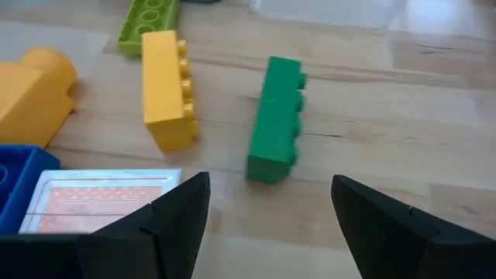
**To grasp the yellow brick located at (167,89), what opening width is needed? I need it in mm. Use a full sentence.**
Width-wise, the yellow brick located at (167,89) comes in at 26 millimetres.

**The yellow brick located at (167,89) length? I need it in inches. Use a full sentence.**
The longest measurement of the yellow brick located at (167,89) is around 2.8 inches.

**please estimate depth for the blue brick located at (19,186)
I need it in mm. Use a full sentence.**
The blue brick located at (19,186) is at a depth of 113 millimetres.

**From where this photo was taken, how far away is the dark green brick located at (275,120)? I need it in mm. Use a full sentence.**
Looking through the camera, the dark green brick located at (275,120) is about 126 millimetres away.

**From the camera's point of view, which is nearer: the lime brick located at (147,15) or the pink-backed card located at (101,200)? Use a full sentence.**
The nearer to the camera, of the lime brick located at (147,15) and the pink-backed card located at (101,200), is the pink-backed card.

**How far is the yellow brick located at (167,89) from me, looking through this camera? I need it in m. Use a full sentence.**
From where the picture was taken, the yellow brick located at (167,89) is about 0.131 metres away.

